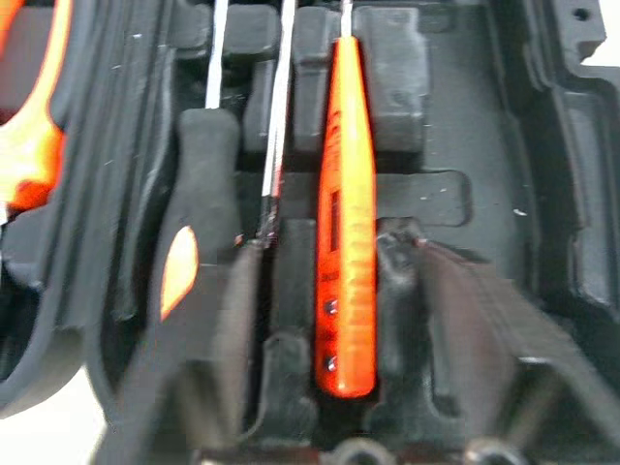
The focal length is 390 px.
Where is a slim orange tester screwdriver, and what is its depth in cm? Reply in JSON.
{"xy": [346, 223], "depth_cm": 10.3}
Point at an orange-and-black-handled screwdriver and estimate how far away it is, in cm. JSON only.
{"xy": [200, 233], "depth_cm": 10.4}
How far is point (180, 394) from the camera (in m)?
0.07
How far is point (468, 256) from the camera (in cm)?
10.1
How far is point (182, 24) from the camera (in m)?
0.13
